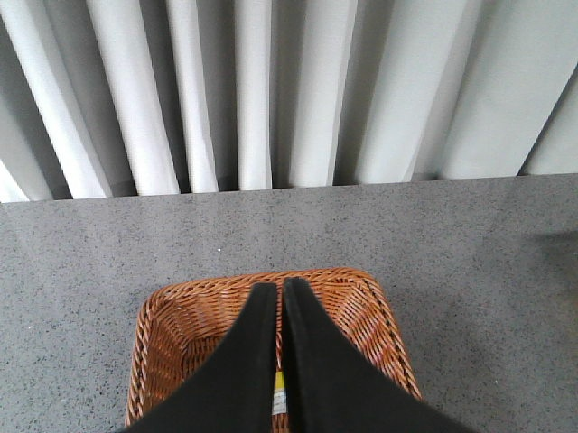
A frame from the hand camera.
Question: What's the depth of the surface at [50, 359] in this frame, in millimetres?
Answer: The camera is 458 millimetres from the surface at [50, 359].

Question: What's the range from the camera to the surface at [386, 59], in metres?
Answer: Estimated at 0.546 metres.

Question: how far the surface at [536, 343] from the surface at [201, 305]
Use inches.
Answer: Around 14.7 inches.

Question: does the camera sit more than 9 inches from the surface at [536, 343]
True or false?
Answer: true

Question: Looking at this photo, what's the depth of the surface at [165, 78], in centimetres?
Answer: Roughly 54.3 centimetres from the viewpoint.

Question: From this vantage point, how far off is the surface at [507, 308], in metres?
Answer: 0.532 metres from the camera.

